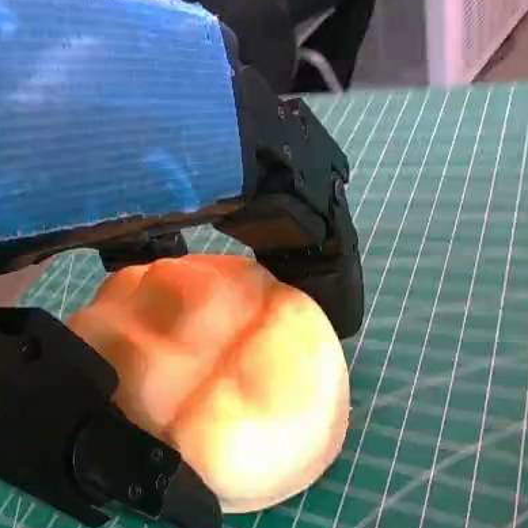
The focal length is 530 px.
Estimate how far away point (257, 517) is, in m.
0.141
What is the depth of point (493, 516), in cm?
12.6
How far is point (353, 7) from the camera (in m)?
1.214
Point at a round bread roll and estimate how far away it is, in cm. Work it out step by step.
Position in the image: (227, 359)
Opposite edges: (126, 267), (329, 464)
Size in pixels = √((329 - 126)² + (464 - 267)²) = 283 px
Real size ≈ 7.0 cm
Depth = focal length · real size / size in pixels = 530 · 7.0 / 283 = 13.1 cm
